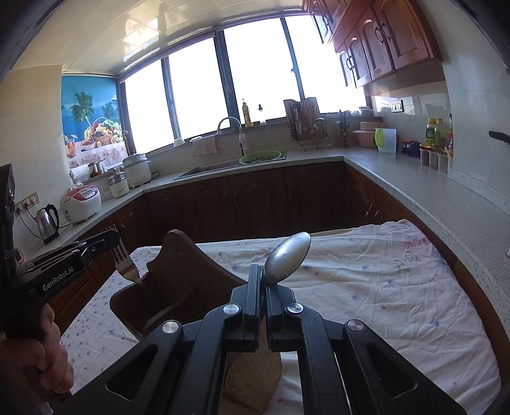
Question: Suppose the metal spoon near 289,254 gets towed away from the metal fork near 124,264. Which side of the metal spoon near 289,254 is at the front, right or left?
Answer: right

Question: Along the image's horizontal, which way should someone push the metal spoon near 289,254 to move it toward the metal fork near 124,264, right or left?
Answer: left

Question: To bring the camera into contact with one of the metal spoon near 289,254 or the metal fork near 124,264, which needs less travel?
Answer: the metal spoon

